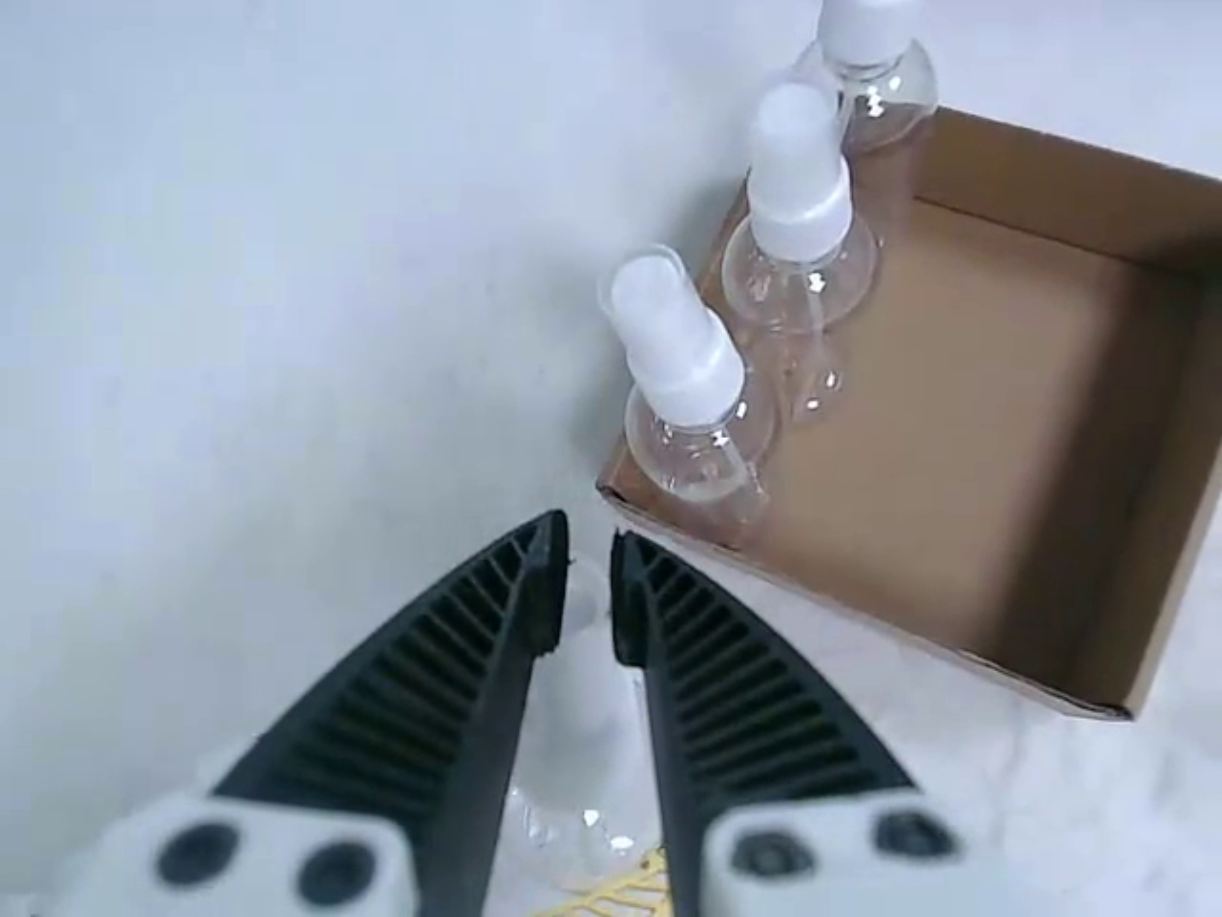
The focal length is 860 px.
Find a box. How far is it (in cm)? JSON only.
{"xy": [995, 383], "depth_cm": 31.7}
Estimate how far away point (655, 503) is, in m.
0.287
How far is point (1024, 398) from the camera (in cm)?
31.3
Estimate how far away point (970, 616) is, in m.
0.290
